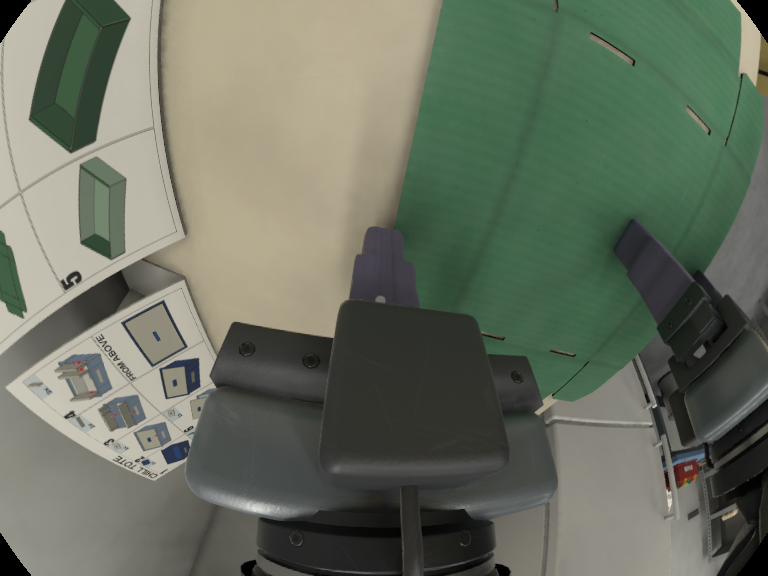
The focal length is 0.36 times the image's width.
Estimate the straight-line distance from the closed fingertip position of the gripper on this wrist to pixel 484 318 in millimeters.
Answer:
103

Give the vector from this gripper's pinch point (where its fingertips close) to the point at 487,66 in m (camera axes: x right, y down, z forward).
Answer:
(0.053, -0.086, -0.059)

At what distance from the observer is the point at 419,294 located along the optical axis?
19.8 centimetres

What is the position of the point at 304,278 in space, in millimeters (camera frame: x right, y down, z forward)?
(-65, -8, 219)

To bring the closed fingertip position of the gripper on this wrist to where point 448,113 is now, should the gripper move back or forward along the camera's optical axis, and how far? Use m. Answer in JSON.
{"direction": "back", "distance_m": 0.039}

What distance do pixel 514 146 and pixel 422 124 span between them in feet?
0.17

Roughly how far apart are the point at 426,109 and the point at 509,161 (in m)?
0.05

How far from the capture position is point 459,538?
0.04 m

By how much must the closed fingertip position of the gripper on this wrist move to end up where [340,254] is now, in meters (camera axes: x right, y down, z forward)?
(-0.030, -0.001, 0.040)

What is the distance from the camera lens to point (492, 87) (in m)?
0.10

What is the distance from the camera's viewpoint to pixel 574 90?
9.2cm

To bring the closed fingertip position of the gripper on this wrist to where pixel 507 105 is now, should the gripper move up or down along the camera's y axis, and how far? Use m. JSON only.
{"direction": "up", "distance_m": 0.070}

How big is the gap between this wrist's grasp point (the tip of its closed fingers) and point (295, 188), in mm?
73

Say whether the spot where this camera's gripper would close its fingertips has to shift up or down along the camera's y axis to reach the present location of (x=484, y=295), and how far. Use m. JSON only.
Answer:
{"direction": "down", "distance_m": 0.028}

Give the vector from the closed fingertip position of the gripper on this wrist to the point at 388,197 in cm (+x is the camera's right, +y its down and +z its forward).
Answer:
(0.5, -3.3, 0.5)

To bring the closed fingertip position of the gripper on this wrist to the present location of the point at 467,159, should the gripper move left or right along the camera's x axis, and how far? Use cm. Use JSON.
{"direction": "right", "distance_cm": 4.7}

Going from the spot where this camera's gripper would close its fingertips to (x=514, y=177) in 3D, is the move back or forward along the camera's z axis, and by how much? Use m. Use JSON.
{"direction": "back", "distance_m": 0.023}

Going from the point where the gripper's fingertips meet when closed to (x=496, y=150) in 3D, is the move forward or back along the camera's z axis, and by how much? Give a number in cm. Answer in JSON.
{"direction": "back", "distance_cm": 3.1}

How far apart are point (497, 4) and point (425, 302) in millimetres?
198

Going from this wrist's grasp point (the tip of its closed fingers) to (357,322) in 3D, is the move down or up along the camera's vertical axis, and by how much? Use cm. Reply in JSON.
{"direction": "down", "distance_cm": 2.9}
